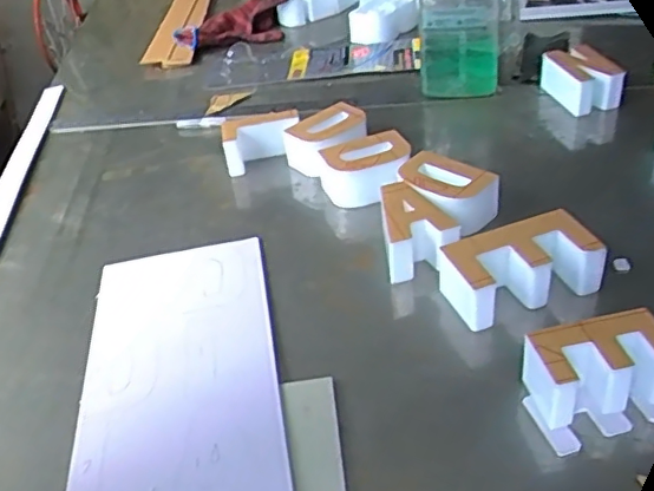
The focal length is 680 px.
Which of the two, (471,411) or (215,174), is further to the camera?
(215,174)

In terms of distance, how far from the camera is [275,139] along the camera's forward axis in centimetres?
71.7

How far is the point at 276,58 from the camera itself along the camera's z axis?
0.96 m

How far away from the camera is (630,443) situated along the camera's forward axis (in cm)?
42.5

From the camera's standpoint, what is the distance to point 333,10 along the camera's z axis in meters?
1.08

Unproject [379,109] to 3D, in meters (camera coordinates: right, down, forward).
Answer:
(0.063, -0.165, 0.824)

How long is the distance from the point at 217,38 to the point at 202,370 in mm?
653

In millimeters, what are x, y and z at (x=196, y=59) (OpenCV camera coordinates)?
(-193, -275, 1009)

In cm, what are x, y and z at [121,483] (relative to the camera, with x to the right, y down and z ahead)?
(-13.0, 15.1, 43.2)

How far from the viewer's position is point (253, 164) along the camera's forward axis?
74.0 cm

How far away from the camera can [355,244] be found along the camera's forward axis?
63.9 cm

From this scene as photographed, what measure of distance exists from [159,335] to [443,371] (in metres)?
0.22

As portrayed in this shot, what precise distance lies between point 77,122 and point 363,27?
42.9cm

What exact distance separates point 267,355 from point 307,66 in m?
0.52

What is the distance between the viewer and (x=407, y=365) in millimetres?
496

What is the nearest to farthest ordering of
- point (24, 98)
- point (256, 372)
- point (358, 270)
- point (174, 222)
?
point (256, 372) → point (358, 270) → point (174, 222) → point (24, 98)

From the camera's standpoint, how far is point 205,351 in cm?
51.5

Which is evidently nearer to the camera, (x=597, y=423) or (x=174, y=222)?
(x=597, y=423)

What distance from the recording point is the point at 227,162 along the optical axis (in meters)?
0.71

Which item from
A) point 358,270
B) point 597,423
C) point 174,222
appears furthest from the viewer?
point 174,222

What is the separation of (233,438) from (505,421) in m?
0.18

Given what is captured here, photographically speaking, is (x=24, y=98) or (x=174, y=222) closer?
(x=174, y=222)

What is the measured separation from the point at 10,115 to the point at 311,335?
2.21 m
